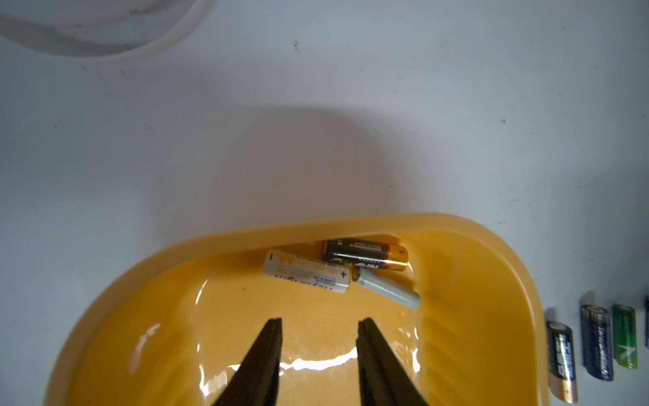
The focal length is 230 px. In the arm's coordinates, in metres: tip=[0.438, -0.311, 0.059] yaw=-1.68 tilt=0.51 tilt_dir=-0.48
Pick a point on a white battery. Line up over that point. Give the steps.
White battery: at (285, 265)
Where the gripper would land: (308, 290)
Error right in the image ~ -0.014 m
Error up in the image ~ 0.018 m
Image right, in the arm's axes = (cos(yaw), sin(yaw)) = (cos(-1.68), sin(-1.68)) = (-0.109, -0.994)
Image up, in the arm's axes = (-sin(yaw), cos(yaw)) = (0.994, -0.109)
Move = error right * image right + error up * image up = -0.014 * (-0.109, -0.994) + 0.018 * (0.994, -0.109) = (0.019, 0.012) m
Goal = tip + move = (0.438, -0.311) + (0.019, 0.012) = (0.457, -0.299) m
Distance to move = sqrt(0.019**2 + 0.012**2) = 0.022 m
Lined up before the move (within 0.02 m)? 0.022 >= 0.02, so no
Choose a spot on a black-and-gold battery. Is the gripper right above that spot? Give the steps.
Black-and-gold battery: at (368, 254)
Where the gripper would land: (308, 290)
Error right in the image ~ 0.033 m
Error up in the image ~ 0.021 m
Image right, in the arm's axes = (cos(yaw), sin(yaw)) = (cos(-1.68), sin(-1.68)) = (-0.109, -0.994)
Image up, in the arm's axes = (-sin(yaw), cos(yaw)) = (0.994, -0.109)
Move = error right * image right + error up * image up = 0.033 * (-0.109, -0.994) + 0.021 * (0.994, -0.109) = (0.017, -0.035) m
Goal = tip + move = (0.438, -0.311) + (0.017, -0.035) = (0.455, -0.346) m
Distance to move = sqrt(0.017**2 + (-0.035)**2) = 0.039 m
Lined up (within 0.02 m)? 0.039 >= 0.02, so no
